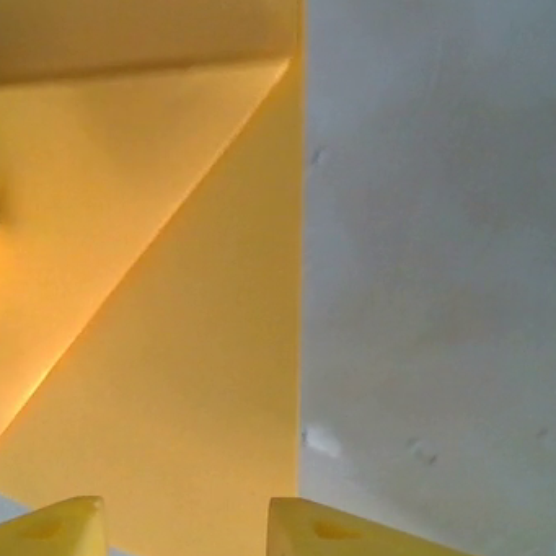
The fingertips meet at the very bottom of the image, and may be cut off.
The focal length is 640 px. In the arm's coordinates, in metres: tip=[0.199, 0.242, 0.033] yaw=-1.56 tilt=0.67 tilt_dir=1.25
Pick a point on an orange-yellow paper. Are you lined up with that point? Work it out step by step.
Orange-yellow paper: at (103, 36)
Where the gripper would land if it went straight down: (271, 461)
Error right in the picture ≈ -0.035 m
Error up in the picture ≈ 0.073 m
Picture right, in the arm's axes = (cos(yaw), sin(yaw)) = (cos(-1.56), sin(-1.56)) = (0.011, -1.000)
Picture up, in the arm's axes = (-sin(yaw), cos(yaw)) = (1.000, 0.011)
Move = error right × picture right + error up × picture up = -0.035 × (0.011, -1.000) + 0.073 × (1.000, 0.011) = (0.073, 0.036) m
New position = tip + move = (0.199, 0.242) + (0.073, 0.036) = (0.272, 0.278) m
Distance to move = √(0.073² + 0.036²) = 0.081 m
Lined up (within 0.02 m)? 0.081 ≥ 0.02, so no
